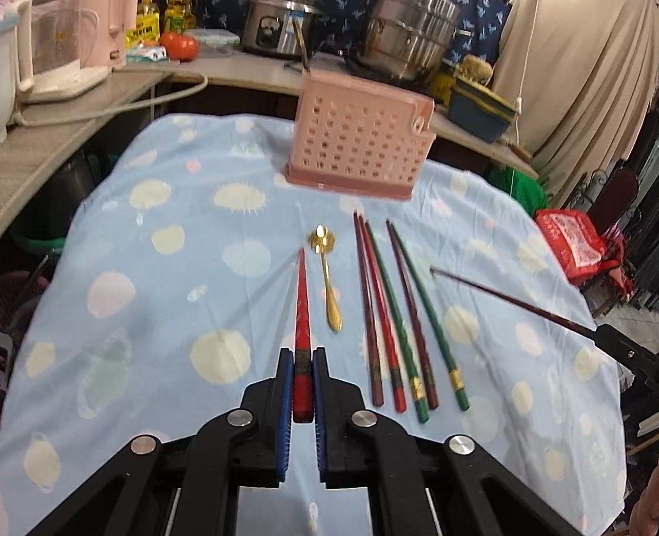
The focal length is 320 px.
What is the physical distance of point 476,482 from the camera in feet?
0.16

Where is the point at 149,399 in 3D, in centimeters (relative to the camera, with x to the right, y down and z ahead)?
(-12.3, 9.1, 17.9)

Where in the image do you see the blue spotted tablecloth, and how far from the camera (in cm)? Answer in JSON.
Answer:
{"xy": [158, 300], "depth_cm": 23.2}

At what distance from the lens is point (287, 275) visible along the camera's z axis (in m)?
0.29

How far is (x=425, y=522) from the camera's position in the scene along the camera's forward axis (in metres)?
0.04

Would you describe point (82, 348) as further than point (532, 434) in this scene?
No

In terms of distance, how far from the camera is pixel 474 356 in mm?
289

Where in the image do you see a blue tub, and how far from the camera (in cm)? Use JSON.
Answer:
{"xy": [477, 105], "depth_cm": 73.9}

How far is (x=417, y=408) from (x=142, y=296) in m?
0.25

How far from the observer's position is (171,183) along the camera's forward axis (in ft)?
1.10

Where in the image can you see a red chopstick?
[302, 306]

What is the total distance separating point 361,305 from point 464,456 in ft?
0.78

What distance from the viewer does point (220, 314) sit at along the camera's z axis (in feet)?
0.80

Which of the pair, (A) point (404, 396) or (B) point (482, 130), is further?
(B) point (482, 130)

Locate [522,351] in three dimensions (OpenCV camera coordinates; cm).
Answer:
(22.7, 9.4, 31.0)

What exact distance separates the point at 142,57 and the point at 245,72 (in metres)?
0.26

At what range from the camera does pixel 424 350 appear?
0.27 m

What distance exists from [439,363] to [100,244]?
0.35m

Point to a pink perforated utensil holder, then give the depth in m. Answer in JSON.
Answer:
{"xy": [358, 146], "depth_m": 0.376}

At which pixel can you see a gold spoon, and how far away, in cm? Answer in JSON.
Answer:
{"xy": [328, 279], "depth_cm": 30.6}

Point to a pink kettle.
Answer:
(61, 48)

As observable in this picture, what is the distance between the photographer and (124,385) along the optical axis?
17.7 centimetres
